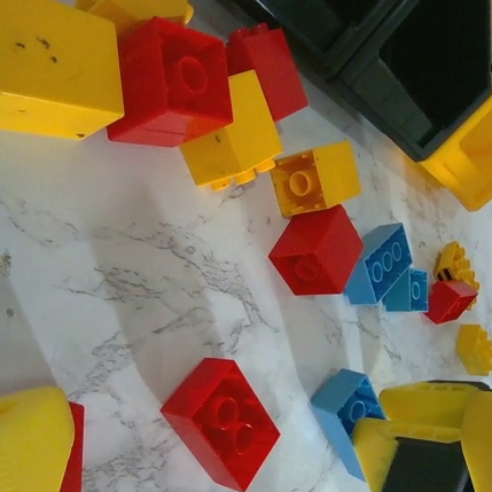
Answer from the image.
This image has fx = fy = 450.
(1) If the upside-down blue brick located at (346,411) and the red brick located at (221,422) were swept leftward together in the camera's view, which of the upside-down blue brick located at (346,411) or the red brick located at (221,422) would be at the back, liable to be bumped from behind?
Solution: The upside-down blue brick.
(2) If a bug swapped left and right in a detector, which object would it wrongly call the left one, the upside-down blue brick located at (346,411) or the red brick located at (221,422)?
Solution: The upside-down blue brick.
